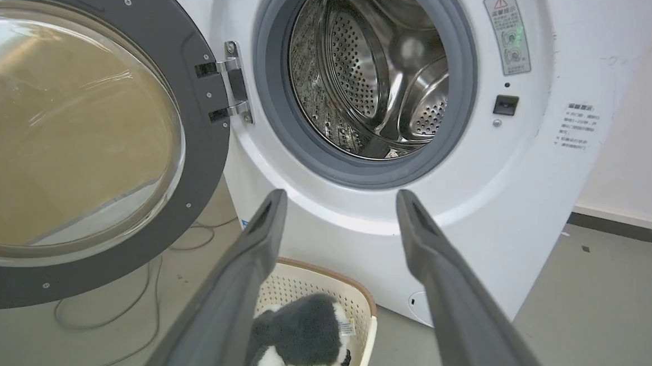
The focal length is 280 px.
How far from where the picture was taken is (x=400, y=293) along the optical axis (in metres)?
0.537

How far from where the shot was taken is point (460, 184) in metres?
0.377

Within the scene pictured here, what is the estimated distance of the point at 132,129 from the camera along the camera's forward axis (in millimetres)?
396

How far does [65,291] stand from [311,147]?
42.3 cm

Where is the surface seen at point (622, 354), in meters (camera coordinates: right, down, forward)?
(0.586, 0.342, 0.480)

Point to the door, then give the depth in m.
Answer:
(203, 151), 0.467 m

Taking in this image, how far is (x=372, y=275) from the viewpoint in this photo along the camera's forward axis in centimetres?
55.0

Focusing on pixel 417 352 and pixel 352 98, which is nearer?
pixel 417 352

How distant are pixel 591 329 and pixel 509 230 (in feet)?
1.432

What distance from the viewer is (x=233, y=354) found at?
6.3cm

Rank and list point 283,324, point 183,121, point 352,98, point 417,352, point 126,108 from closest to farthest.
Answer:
point 126,108 → point 183,121 → point 283,324 → point 417,352 → point 352,98

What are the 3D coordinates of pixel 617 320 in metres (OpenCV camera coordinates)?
(0.632, 0.300, 0.535)

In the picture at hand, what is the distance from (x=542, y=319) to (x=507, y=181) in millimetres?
454

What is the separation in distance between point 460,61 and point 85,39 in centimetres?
43.8

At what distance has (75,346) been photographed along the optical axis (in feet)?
1.979

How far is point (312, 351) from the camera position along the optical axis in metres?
0.447

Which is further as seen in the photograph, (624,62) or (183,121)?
(183,121)

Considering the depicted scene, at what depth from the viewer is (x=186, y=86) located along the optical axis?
0.415 metres
